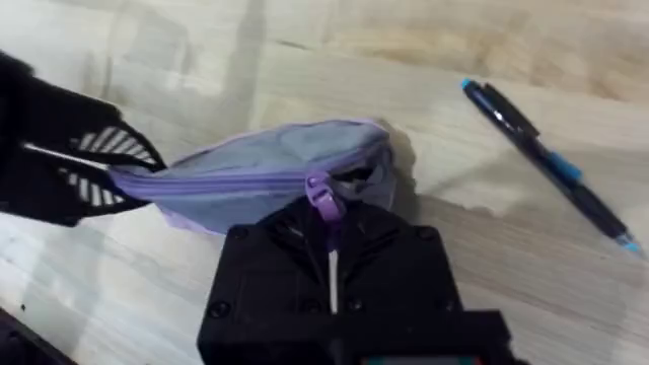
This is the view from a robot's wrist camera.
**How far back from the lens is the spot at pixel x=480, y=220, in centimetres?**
approx. 25.3 centimetres

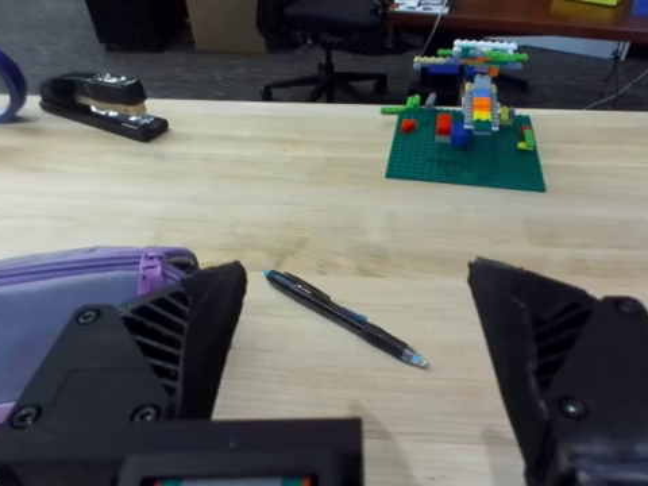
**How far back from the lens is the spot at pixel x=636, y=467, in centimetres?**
approx. 9.5 centimetres

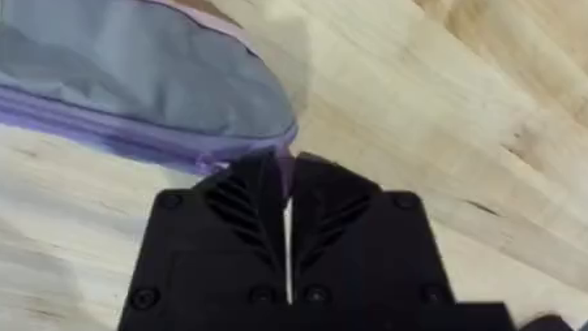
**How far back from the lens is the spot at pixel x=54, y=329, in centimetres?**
approx. 37.2 centimetres

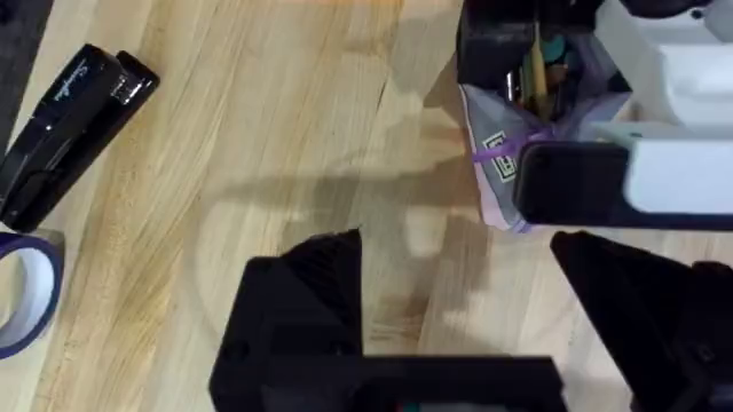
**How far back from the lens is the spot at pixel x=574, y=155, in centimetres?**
approx. 14.1 centimetres

